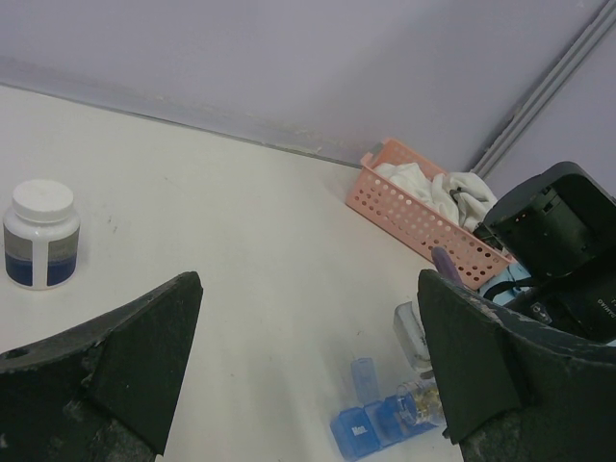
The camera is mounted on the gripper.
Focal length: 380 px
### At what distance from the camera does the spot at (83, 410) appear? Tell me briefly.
7.2 cm, roughly.

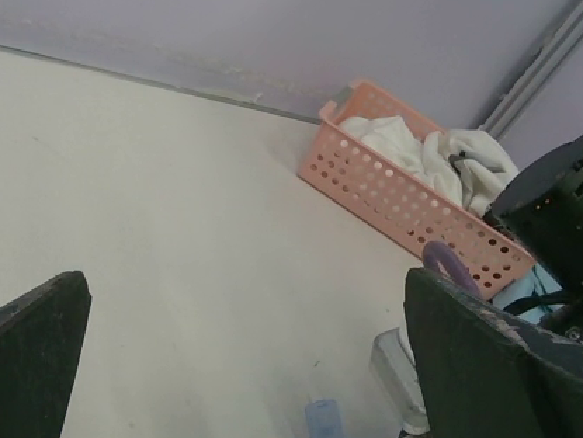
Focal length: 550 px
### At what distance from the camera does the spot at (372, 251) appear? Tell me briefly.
61.4 cm, roughly.

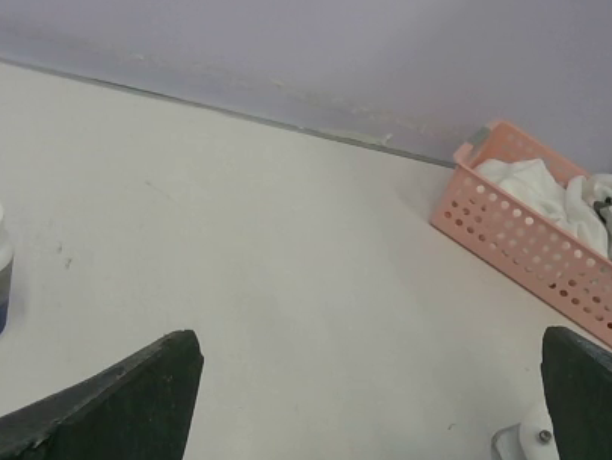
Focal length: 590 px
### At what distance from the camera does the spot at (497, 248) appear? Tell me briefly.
60.9 cm, roughly.

